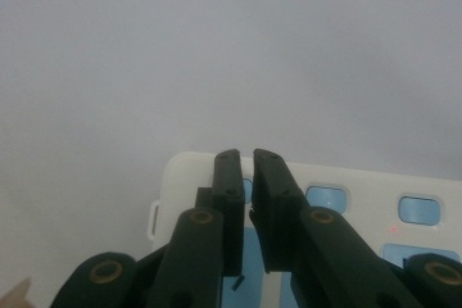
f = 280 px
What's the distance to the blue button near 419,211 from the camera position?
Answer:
Along the camera's viewing axis, the blue button near 419,211 is 4.9 inches out.
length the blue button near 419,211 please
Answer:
Physically, the blue button near 419,211 is about 0.7 inches in length.
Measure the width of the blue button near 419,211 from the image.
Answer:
The real width of the blue button near 419,211 is roughly 0.4 inches.
